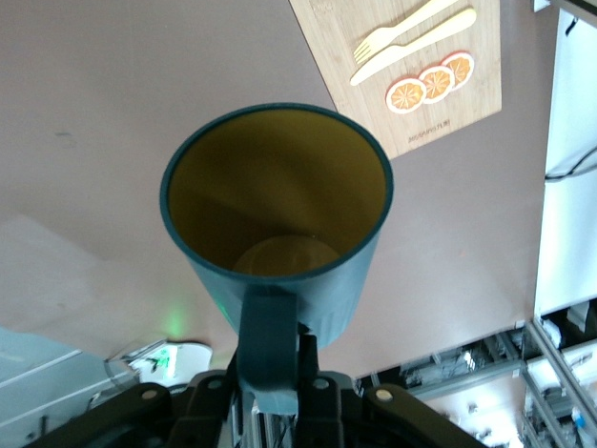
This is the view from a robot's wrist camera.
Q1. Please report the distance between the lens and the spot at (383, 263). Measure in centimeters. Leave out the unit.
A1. 89.5

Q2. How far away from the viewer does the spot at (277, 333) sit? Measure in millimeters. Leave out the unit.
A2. 109

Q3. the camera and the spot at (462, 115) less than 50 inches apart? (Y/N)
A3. Y.

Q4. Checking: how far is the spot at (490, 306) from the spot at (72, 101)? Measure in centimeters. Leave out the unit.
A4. 124.0

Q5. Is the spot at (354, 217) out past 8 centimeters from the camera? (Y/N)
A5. Y.

